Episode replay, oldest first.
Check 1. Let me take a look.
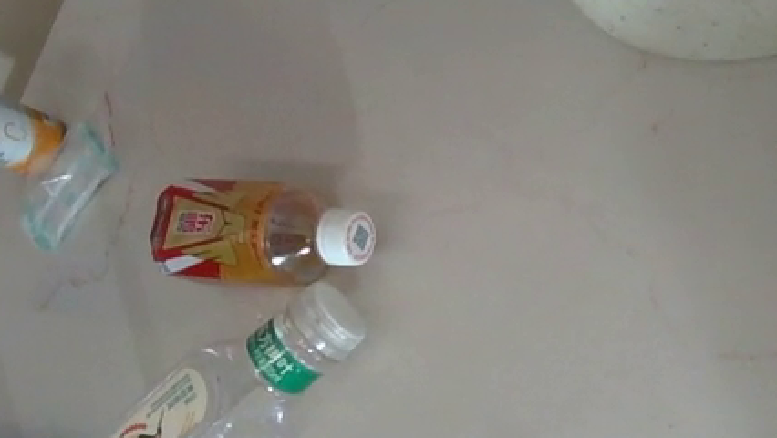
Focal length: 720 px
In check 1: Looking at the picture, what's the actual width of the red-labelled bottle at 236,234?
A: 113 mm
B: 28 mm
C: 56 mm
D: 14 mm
C
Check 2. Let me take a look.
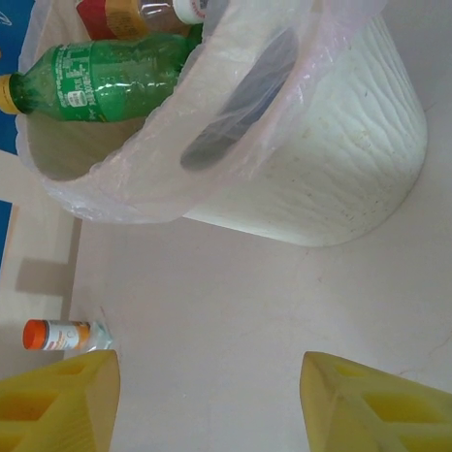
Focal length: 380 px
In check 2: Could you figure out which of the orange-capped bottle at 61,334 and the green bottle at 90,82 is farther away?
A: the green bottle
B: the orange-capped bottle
B
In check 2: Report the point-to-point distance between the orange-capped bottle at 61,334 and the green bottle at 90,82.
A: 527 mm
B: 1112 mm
A
